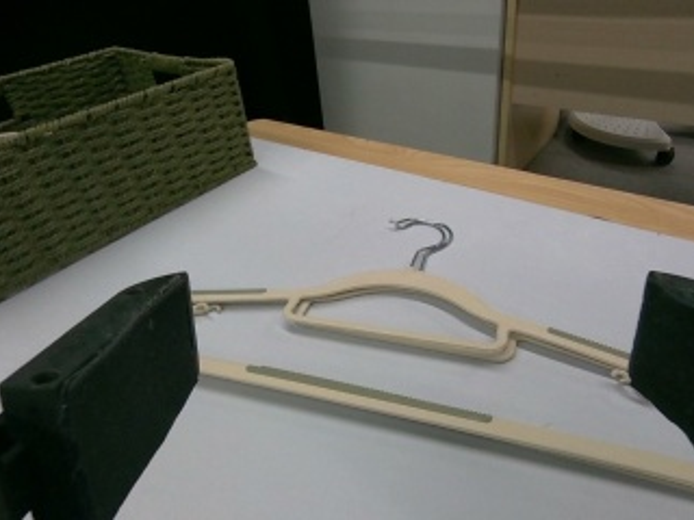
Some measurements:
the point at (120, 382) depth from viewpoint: 6.6 cm
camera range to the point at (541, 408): 26.0 cm
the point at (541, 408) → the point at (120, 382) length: 24.9 cm
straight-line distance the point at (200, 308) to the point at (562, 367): 25.9 cm
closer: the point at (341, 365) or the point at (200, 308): the point at (341, 365)
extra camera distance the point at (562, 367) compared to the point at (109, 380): 21.7 cm
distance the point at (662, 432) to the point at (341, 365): 18.3 cm
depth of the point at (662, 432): 23.9 cm
